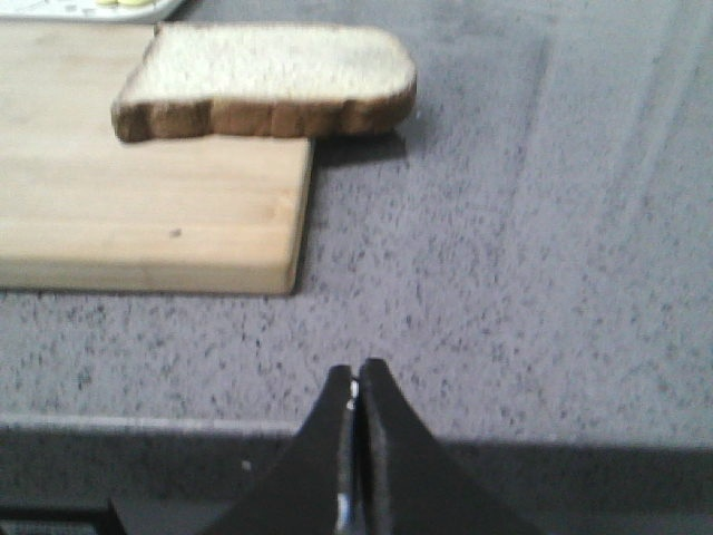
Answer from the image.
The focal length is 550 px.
For alignment with the cutting board located at [202, 214], is a left correction of the hand required? (yes/no) yes
If we only count the gripper's forward direction, how far is the cutting board located at [202, 214] from the fingertips? Answer in a sentence. The approach depth from the fingertips to the cutting board located at [202, 214] is about 9.7 cm.
I'm the arm. In my wrist camera, how far is the cutting board located at [202, 214] above or below where I'm pointing? Answer in a sentence. To line the gripper up with the cutting board located at [202, 214] in its own frame, it must move 1.3 cm up.
